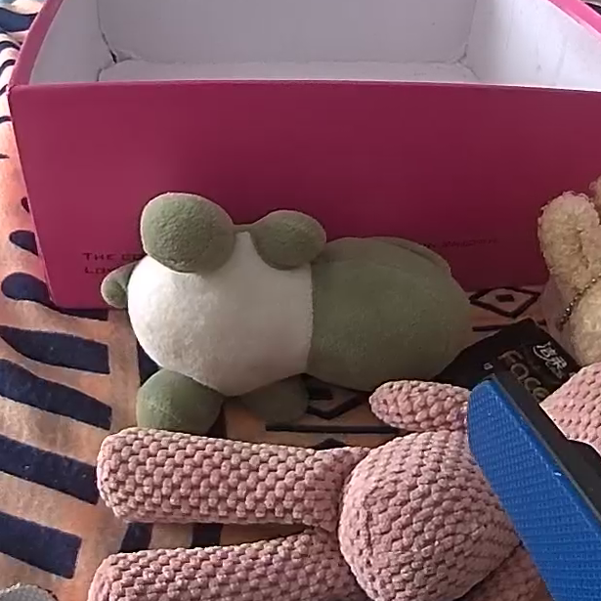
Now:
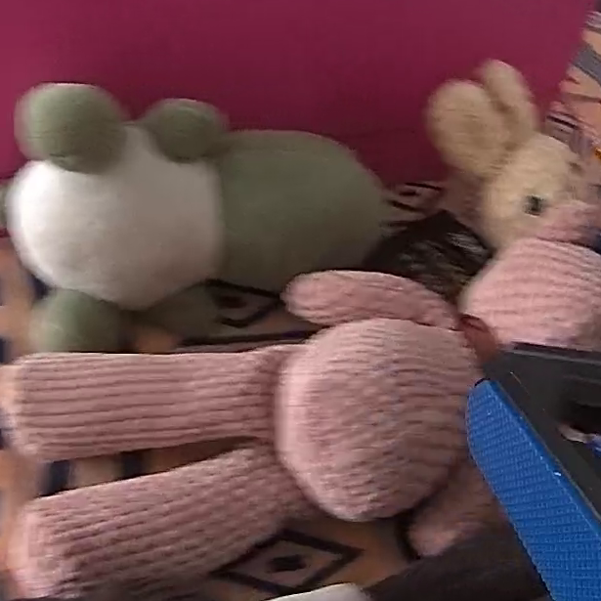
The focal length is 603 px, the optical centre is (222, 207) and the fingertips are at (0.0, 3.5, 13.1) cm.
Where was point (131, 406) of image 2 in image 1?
[208, 485]
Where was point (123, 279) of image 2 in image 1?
[219, 369]
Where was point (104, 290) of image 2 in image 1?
[201, 377]
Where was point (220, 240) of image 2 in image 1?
[309, 344]
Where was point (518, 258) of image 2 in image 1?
[583, 385]
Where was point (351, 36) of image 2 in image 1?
[455, 156]
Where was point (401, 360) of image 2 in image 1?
[450, 477]
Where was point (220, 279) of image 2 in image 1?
[311, 375]
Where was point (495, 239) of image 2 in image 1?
[580, 354]
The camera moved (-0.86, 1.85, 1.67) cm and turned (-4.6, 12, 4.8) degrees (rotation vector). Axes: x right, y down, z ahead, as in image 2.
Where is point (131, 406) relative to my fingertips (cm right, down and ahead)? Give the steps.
Match in image 1: (208, 485)
Lens distortion: too large to triangulate
Depth ≈ 14.9 cm
Right of the camera ≈ -2.3 cm
Down from the camera ≈ 5.1 cm
Offset = (right, down, depth) - fingertips = (-2.3, 5.1, 14.9) - (0.0, 3.5, 13.1) = (-2.3, 1.6, 1.8) cm
Would the fingertips close on that exact spot? no
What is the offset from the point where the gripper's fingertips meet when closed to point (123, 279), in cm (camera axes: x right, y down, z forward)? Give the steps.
Match in image 1: (219, 369)
Lens distortion: too large to triangulate
Depth ≈ 17.9 cm
Right of the camera = (x - centre x) × depth / focal length = (123 - 222) × 17.9 / 603 = -2.9 cm
Down from the camera = (y - centre y) × depth / focal length = (279 - 207) × 17.9 / 603 = 2.1 cm
Offset = (right, down, depth) - fingertips = (-2.9, 2.1, 17.9) - (0.0, 3.5, 13.1) = (-2.9, -1.4, 4.8) cm
Would the fingertips close on that exact spot? no
